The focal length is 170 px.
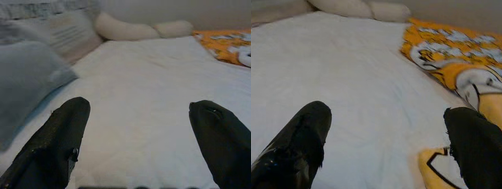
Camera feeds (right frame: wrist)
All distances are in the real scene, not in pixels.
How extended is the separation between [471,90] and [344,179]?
348mm

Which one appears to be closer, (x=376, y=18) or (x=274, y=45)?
(x=274, y=45)

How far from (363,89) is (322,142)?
15.69 inches

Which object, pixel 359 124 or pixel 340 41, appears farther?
pixel 340 41

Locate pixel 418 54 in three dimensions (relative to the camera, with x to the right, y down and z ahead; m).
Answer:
(0.149, -0.141, 0.621)

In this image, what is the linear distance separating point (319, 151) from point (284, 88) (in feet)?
1.446

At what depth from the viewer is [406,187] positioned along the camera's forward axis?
0.277 metres

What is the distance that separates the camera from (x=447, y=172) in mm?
266

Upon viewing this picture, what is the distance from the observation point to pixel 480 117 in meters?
0.082

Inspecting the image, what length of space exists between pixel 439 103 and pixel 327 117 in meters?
0.405

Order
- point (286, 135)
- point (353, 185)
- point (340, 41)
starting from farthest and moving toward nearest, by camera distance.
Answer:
point (340, 41)
point (353, 185)
point (286, 135)

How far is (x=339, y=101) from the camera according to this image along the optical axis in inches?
16.97

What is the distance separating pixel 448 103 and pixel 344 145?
28.7 cm

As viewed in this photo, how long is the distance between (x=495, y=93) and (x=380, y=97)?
259mm

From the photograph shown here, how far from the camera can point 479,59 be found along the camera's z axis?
71.6 cm

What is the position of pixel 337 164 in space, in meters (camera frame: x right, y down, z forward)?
(-0.068, 0.122, 0.302)

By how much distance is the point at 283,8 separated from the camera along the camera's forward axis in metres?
1.016

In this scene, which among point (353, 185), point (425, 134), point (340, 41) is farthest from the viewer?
point (340, 41)

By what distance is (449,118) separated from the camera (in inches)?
3.94

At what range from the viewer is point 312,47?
27.50 inches

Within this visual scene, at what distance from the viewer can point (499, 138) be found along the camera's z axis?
66mm

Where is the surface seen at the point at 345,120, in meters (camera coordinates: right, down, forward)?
(-0.069, 0.058, 0.380)
